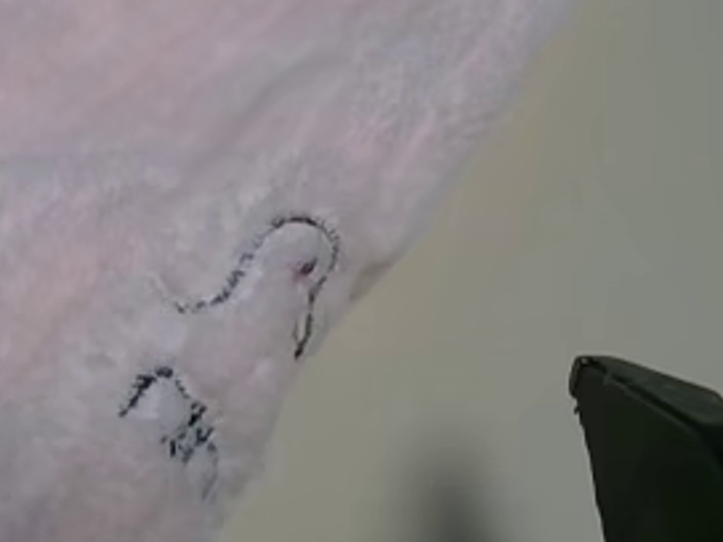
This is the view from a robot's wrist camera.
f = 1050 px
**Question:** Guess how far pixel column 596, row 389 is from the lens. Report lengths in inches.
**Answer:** 4.9 inches

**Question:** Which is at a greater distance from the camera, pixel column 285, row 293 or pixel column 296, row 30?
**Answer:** pixel column 296, row 30

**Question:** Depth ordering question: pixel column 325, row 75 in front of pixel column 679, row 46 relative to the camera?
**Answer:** yep

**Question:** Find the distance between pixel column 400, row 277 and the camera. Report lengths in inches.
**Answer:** 7.3 inches

